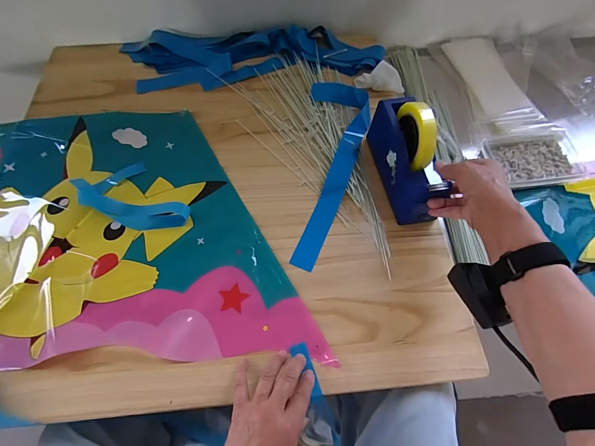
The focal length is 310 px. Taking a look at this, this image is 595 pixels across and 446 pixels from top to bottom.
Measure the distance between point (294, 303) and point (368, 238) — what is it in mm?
162

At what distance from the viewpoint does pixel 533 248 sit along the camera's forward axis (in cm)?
30.1

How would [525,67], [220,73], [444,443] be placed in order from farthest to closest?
[525,67] > [220,73] > [444,443]

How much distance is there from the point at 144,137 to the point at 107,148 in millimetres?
68

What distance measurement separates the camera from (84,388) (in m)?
0.415

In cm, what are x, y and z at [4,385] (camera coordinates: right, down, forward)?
(-39.2, 21.7, 42.0)

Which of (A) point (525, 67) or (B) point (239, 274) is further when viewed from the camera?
(A) point (525, 67)

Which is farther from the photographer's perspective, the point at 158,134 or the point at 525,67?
the point at 525,67

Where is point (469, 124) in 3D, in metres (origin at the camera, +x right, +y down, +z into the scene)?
(0.388, -0.222, 0.710)

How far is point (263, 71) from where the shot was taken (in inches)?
27.65

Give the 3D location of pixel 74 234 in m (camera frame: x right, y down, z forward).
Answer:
(-0.366, 0.019, 0.516)

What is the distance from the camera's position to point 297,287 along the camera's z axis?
1.572 feet

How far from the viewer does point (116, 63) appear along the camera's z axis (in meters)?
0.712

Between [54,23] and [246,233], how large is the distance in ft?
2.291

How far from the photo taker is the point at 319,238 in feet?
1.711

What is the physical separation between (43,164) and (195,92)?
32.1cm

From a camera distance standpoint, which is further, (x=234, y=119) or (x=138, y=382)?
(x=234, y=119)

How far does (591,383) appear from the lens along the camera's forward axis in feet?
0.730

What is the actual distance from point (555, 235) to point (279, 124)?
0.562 metres

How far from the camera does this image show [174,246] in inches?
20.07

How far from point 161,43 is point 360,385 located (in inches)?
31.25

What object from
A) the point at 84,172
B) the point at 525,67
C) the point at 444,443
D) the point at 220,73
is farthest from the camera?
the point at 525,67

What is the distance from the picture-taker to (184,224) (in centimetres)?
51.9
